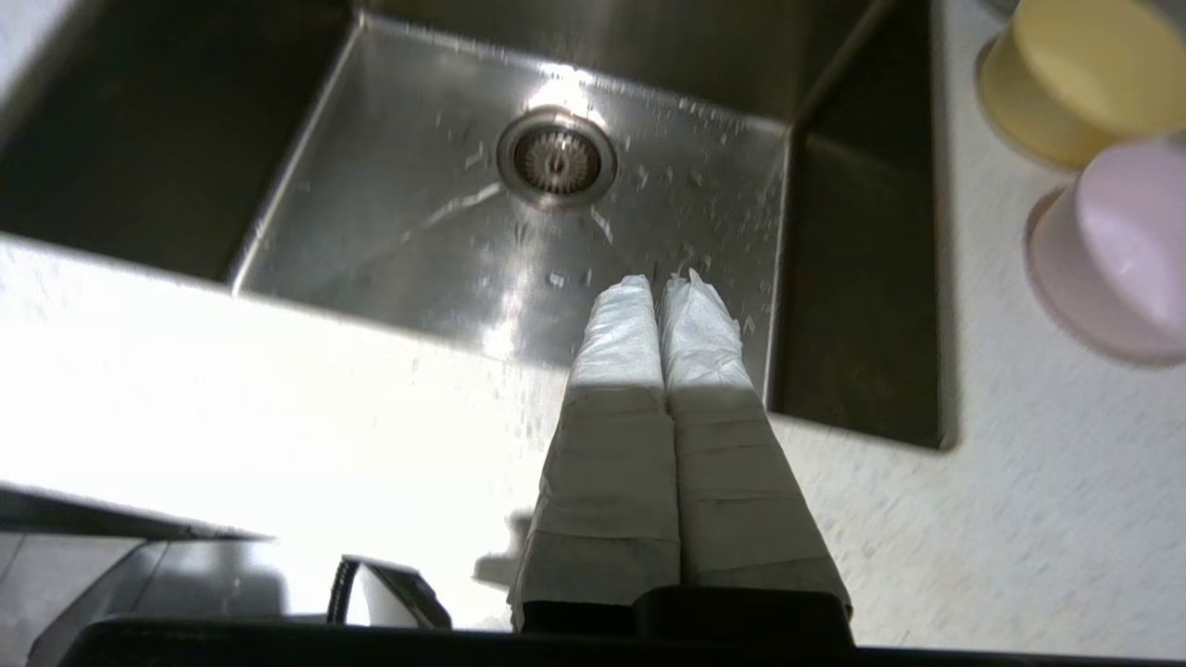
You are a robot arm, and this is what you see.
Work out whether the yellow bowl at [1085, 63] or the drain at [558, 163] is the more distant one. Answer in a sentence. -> The drain is the farther one.
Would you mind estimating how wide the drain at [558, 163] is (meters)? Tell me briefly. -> Probably around 0.119 meters.
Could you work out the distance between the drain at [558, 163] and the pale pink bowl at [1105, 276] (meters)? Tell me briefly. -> Approximately 0.448 meters.
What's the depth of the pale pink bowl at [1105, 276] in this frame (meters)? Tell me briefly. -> Around 0.297 meters.
